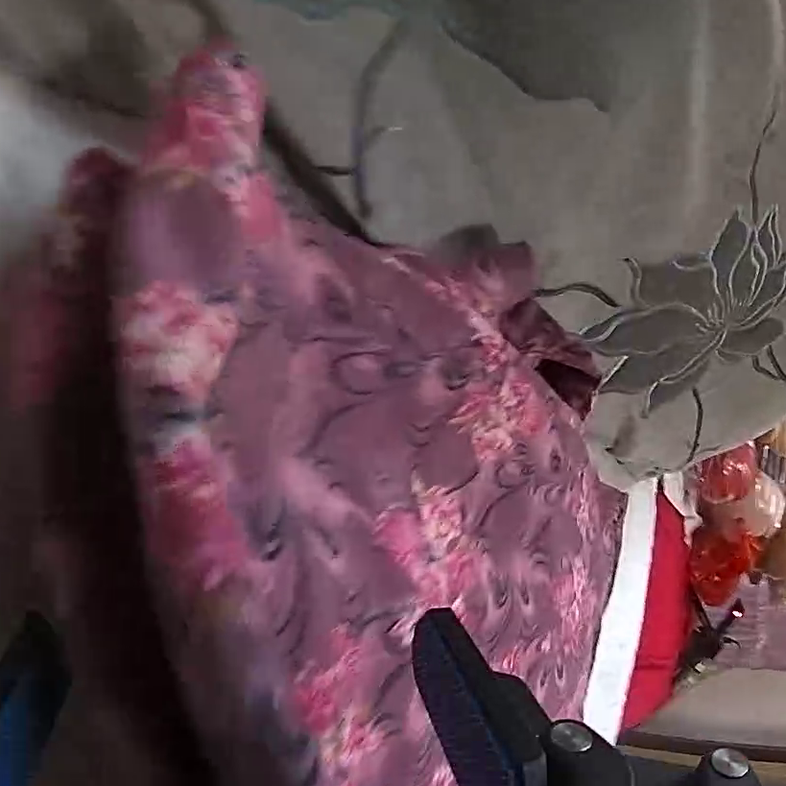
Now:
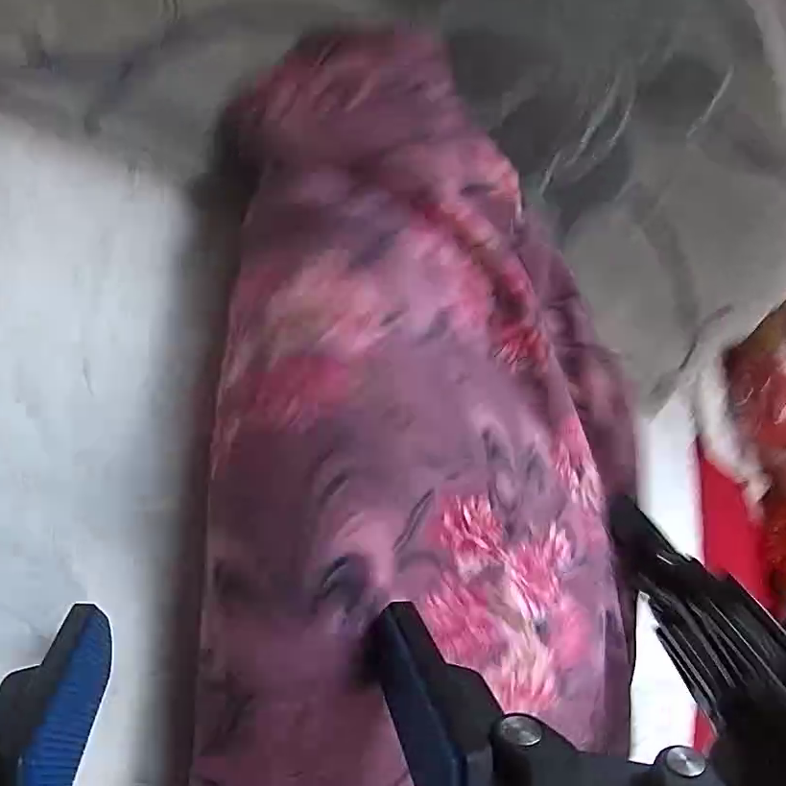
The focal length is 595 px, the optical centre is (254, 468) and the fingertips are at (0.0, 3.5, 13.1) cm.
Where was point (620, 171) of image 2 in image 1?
[695, 379]
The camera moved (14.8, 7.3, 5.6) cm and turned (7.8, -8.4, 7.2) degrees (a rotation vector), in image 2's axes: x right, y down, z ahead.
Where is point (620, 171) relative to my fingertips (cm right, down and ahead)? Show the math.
Match in image 1: (695, 379)
Lens distortion: too large to triangulate
Estimated depth ≈ 20.0 cm
Right of the camera ≈ 16.1 cm
Down from the camera ≈ -13.0 cm
From the fingertips = (right, down, depth) - fingertips = (16.1, -13.0, 20.0) - (0.0, 3.5, 13.1) = (16.1, -16.5, 6.9) cm
If I closed now, would that point be between the fingertips? no
